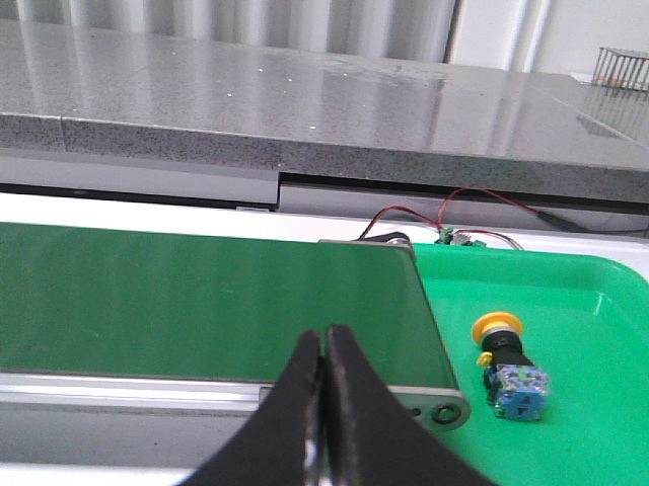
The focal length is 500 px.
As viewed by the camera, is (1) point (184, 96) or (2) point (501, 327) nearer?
(2) point (501, 327)

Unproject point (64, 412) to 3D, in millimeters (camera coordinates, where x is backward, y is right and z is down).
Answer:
(-268, -136, 96)

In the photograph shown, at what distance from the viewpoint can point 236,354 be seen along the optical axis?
28.0cm

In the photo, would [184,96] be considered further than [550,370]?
Yes

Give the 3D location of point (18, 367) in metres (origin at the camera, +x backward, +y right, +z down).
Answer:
(-0.259, -0.155, 0.070)

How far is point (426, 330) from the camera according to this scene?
314mm

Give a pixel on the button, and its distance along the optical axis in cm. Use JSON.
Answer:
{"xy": [509, 368], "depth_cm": 34.7}

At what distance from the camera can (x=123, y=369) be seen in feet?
0.86

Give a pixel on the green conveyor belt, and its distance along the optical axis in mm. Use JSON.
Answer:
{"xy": [204, 305], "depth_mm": 315}

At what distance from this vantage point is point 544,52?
3.495 feet

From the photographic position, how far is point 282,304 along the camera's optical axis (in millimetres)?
323

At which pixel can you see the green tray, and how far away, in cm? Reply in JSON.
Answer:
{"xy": [598, 305], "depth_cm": 47.2}

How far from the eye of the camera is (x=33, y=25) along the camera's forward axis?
99.2 centimetres

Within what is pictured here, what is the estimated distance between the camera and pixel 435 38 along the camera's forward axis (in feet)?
3.49

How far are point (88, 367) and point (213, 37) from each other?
0.94 m

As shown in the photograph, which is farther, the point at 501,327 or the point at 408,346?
the point at 501,327

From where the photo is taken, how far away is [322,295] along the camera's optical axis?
1.101 ft

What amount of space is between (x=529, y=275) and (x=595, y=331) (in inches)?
2.95

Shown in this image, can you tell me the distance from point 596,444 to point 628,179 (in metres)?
0.34

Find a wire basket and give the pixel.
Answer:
(621, 68)

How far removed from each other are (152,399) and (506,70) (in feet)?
3.41
